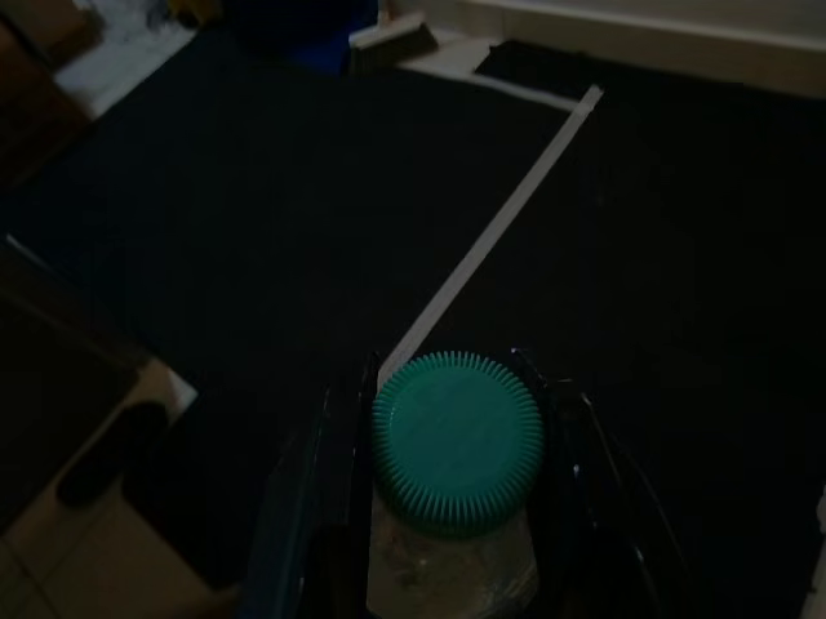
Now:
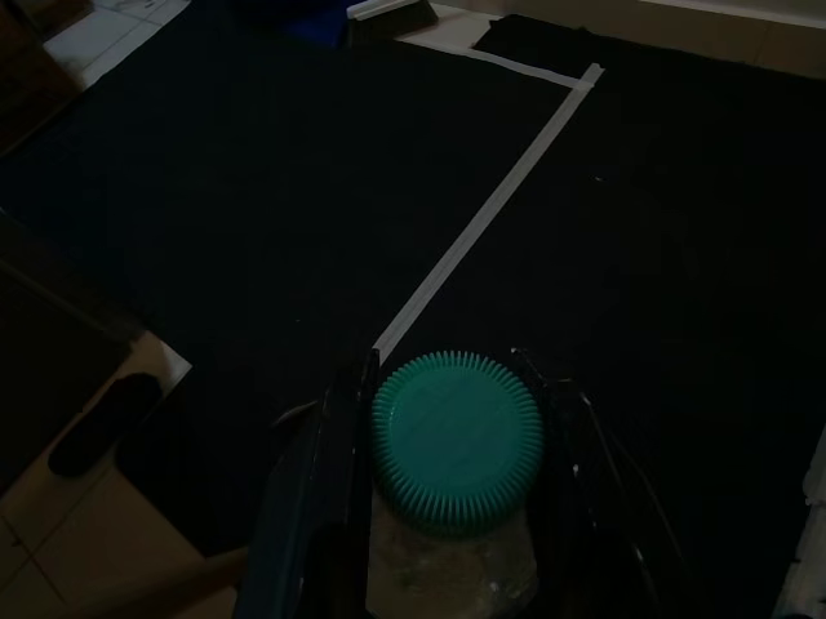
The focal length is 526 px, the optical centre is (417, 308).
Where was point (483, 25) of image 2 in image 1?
[483, 50]
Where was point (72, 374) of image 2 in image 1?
[80, 404]
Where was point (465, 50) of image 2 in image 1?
[466, 76]
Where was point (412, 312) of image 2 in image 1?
[417, 337]
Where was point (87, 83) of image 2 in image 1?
[96, 113]
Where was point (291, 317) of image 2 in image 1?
[296, 344]
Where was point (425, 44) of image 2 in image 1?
[427, 70]
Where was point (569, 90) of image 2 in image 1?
[569, 114]
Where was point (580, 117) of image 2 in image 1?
[580, 141]
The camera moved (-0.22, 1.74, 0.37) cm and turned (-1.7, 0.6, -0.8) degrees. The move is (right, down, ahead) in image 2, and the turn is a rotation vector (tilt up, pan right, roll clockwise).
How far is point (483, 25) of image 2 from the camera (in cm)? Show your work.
Same point in image 1: (483, 50)
Lens distortion: small
Without the rotation = (483, 50) rotated by (1.7, -0.6, 0.8) degrees = (482, 32)
Disparity in y = 32 - 25 = 7 px, too small to triangulate
Depth by eye ~ 137.1 cm
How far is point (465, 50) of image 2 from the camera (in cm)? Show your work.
Same point in image 1: (466, 76)
Lens distortion: small
Without the rotation = (466, 76) rotated by (1.7, -0.6, 0.8) degrees = (464, 58)
Disparity in y = 58 - 50 = 8 px, too small to triangulate
Depth by eye ~ 132.9 cm
